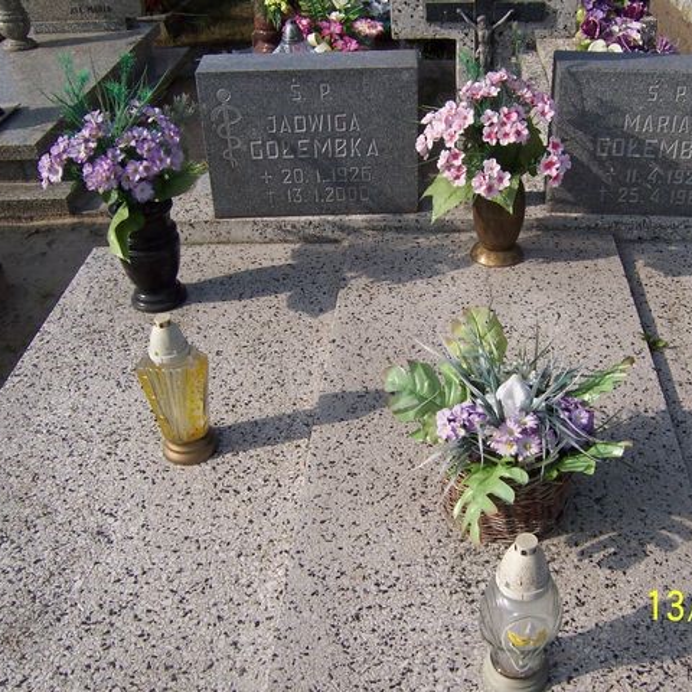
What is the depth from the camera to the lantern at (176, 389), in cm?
145.6
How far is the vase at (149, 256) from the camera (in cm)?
188.1
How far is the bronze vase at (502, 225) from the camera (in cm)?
198.8
